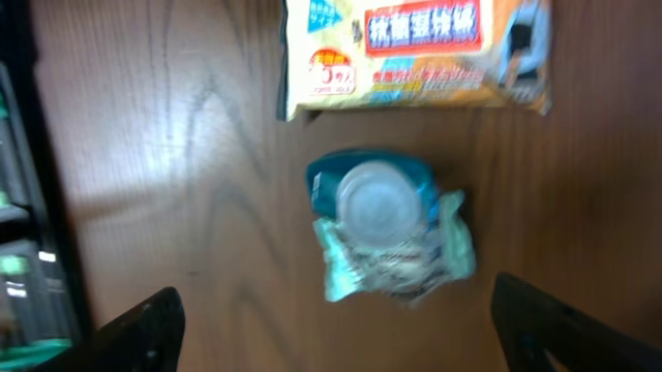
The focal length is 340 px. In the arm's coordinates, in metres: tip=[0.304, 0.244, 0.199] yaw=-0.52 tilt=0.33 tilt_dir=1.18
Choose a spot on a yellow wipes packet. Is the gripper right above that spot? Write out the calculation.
Yellow wipes packet: pixel (414, 52)
Where the gripper would land: (339, 199)
Error right in the picture ≈ 0.054 m
Error up in the picture ≈ 0.115 m
Picture right, in the arm's axes = (cos(yaw), sin(yaw)) = (cos(-0.52), sin(-0.52)) = (0.868, -0.497)
Picture up, in the arm's axes = (-sin(yaw), cos(yaw)) = (0.497, 0.868)
Move = error right · picture right + error up · picture up = 0.054 · (0.868, -0.497) + 0.115 · (0.497, 0.868) = (0.104, 0.073) m
New position = tip + move = (0.304, 0.244) + (0.104, 0.073) = (0.408, 0.317) m
Distance to move = √(0.104² + 0.073²) = 0.127 m
Lined up (within 0.02 m)? 0.127 ≥ 0.02, so no
